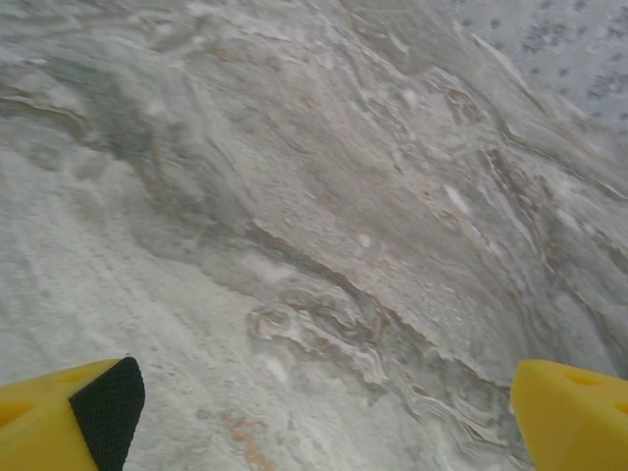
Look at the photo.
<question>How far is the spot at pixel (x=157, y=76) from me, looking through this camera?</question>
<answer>Roughly 10.8 inches from the viewpoint.</answer>
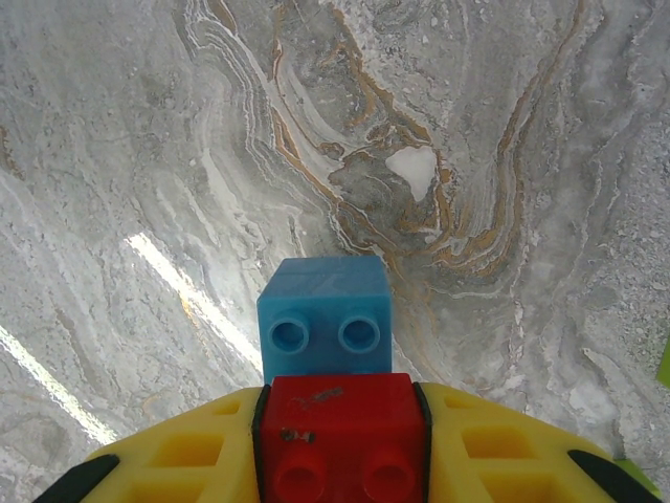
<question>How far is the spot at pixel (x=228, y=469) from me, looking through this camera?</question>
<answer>Roughly 2.4 inches from the viewpoint.</answer>
